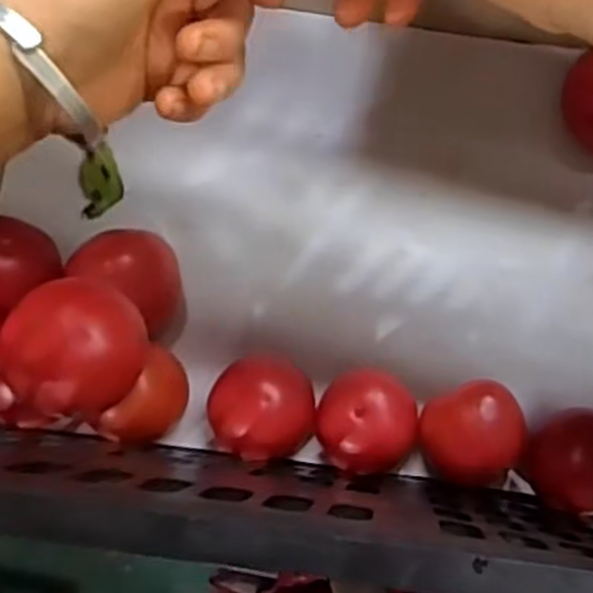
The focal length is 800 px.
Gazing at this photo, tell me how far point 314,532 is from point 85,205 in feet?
1.194

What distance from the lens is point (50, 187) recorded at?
56.1 cm

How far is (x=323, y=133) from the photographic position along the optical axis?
21.51 inches

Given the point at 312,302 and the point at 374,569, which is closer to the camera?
the point at 374,569

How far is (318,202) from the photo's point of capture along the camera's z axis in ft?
1.790

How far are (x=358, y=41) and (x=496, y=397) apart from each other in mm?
253

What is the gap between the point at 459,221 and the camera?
1.746 feet

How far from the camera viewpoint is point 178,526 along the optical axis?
0.252 metres

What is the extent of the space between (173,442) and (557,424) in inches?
9.35

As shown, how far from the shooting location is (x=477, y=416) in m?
0.459

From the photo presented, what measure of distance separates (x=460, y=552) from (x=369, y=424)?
22.2 cm

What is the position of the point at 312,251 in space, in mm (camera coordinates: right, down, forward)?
(12, -30, 541)

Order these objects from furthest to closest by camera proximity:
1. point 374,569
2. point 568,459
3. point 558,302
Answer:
1. point 558,302
2. point 568,459
3. point 374,569

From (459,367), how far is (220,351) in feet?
0.510

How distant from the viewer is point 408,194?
53.9 centimetres

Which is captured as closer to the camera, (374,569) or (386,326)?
(374,569)

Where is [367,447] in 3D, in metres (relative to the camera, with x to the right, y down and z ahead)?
(0.042, 0.089, 0.466)

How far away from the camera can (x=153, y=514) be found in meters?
0.253

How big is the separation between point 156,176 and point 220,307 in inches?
3.89

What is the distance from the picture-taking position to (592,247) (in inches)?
20.14

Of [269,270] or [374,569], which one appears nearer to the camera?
[374,569]

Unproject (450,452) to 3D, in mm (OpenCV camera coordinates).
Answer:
(90, 91, 456)

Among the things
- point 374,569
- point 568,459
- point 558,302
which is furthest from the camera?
point 558,302
